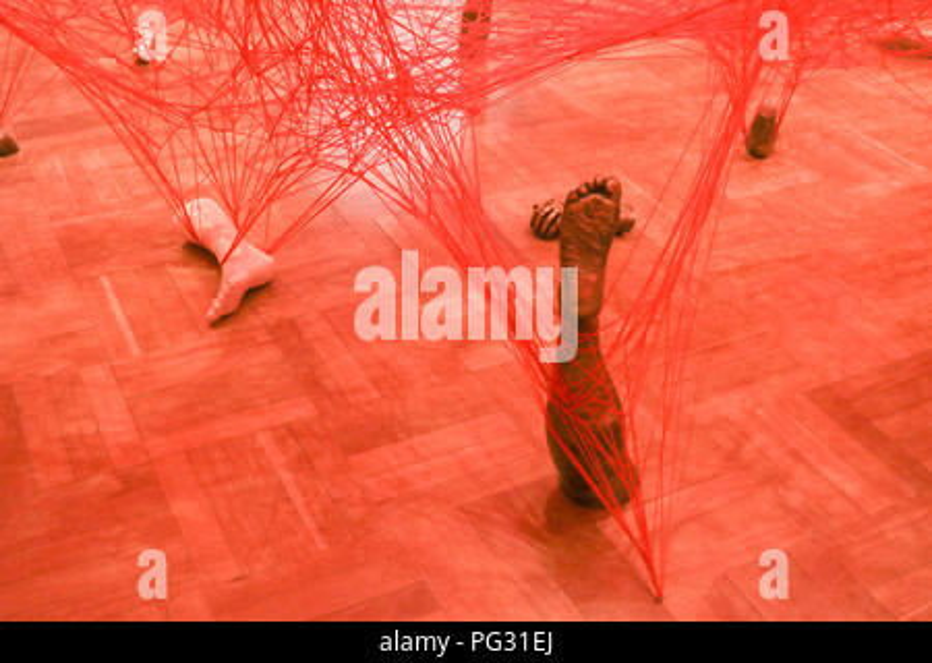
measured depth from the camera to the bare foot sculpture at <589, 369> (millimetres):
2253
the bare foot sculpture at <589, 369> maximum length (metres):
0.470
